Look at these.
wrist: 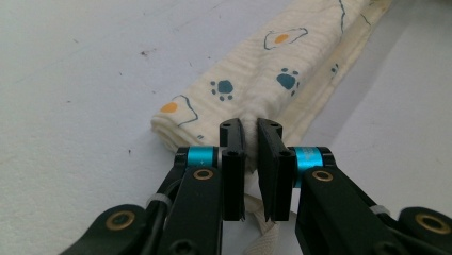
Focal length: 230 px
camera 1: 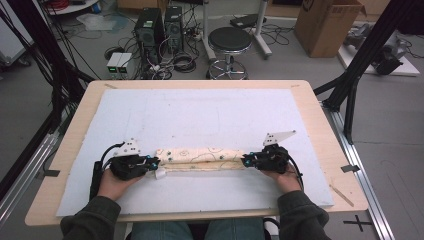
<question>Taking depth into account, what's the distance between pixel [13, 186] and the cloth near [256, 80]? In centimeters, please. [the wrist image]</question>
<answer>14.3 centimeters</answer>
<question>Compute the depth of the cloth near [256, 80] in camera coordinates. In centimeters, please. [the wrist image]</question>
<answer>13.8 centimeters</answer>
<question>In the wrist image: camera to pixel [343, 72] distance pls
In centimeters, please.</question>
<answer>18.8 centimeters</answer>
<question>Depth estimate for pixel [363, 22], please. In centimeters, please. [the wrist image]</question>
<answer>22.0 centimeters</answer>
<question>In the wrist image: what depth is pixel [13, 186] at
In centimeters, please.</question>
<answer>11.9 centimeters</answer>
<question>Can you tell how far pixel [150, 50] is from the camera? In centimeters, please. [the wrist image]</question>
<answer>18.7 centimeters</answer>
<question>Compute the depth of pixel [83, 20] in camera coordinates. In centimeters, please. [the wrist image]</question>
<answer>20.3 centimeters</answer>
